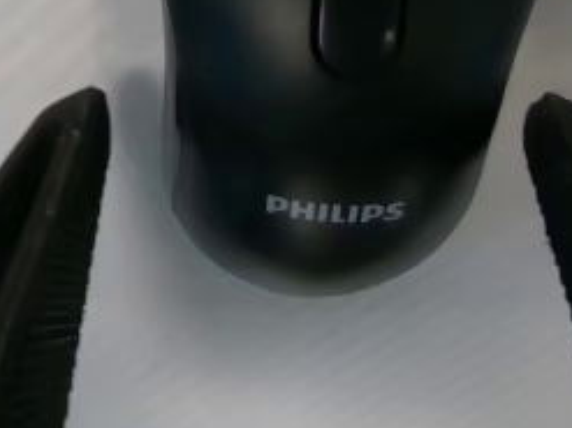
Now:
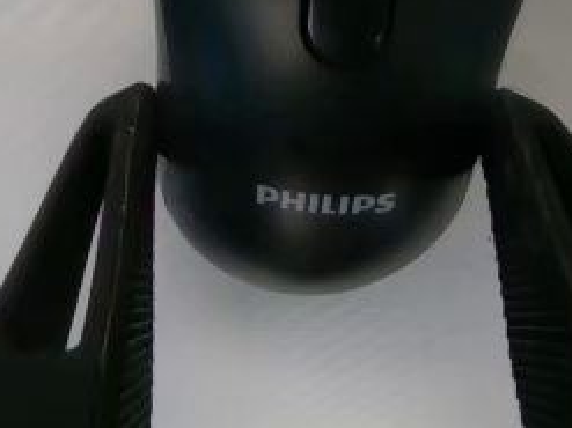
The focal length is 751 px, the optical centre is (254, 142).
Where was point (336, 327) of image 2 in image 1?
[352, 371]
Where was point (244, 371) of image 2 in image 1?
[254, 420]
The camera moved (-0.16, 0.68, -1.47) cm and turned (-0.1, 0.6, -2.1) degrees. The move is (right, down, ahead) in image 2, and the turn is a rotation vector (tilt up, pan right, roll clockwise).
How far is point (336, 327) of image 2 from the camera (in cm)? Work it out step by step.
Match in image 1: (352, 371)
Lens distortion: small
Corrected for the turn = (352, 371) rotated by (0.1, -0.6, 2.1) degrees = (336, 373)
Parallax in y = 373 - 327 = 46 px
Pixels from centre = 373 - 142 = 231 px
Depth = (focal length * move down - pixels from centre * move ahead) / parallax = (751 * 0.68 - 231 * (-1.47)) / 46 = (510.68 - (-339.57)) / 46 = 850.25 / 46 = 18.5 cm
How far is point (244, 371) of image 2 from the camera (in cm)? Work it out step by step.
Match in image 1: (254, 420)
Lens distortion: small
Corrected for the turn = (254, 420) rotated by (0.1, -0.6, 2.1) degrees = (236, 418)
Parallax in y = 418 - 371 = 47 px
Pixels from centre = 418 - 142 = 276 px
Depth = (focal length * move down - pixels from centre * move ahead) / parallax = (751 * 0.68 - 276 * (-1.47)) / 47 = (510.68 - (-405.72)) / 47 = 916.4 / 47 = 19.5 cm
